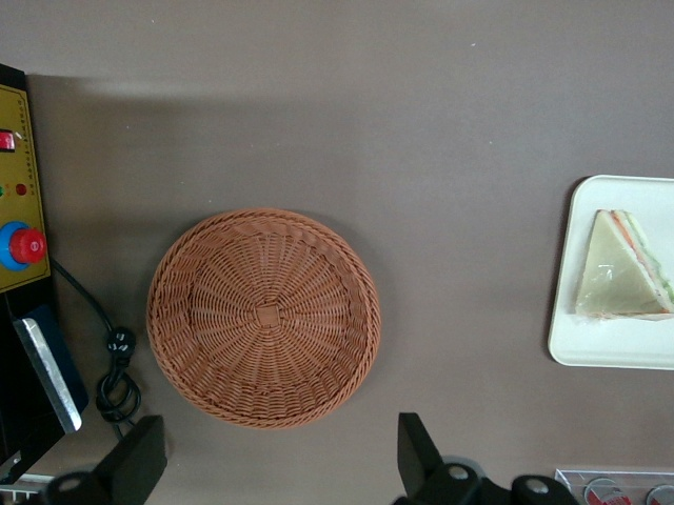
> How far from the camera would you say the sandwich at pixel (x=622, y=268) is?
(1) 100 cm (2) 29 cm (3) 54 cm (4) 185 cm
3
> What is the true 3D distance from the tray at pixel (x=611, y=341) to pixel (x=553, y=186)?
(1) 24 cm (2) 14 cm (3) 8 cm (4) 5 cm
1
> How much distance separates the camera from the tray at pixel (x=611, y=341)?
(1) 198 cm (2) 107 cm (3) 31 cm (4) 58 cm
4
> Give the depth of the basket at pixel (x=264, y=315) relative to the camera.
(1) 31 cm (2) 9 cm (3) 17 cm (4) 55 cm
4
